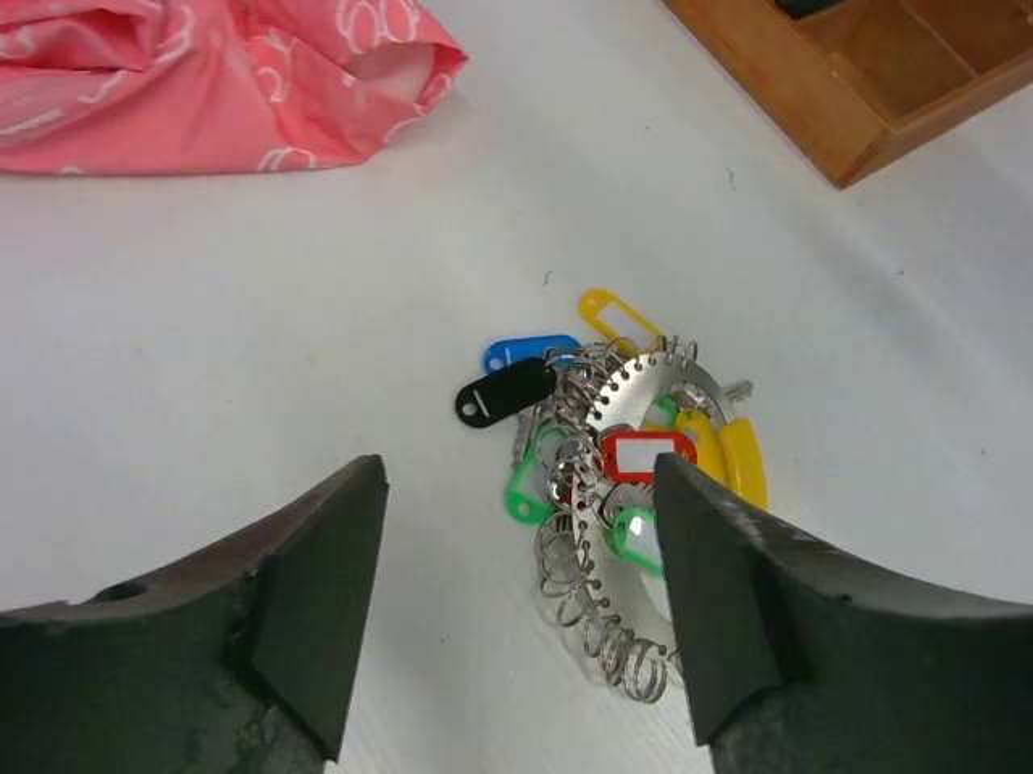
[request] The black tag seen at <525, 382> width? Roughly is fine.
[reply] 2cm
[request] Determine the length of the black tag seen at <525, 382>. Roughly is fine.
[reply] 5cm
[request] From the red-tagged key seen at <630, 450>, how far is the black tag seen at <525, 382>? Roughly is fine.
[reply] 6cm
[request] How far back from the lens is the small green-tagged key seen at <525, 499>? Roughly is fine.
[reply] 27cm
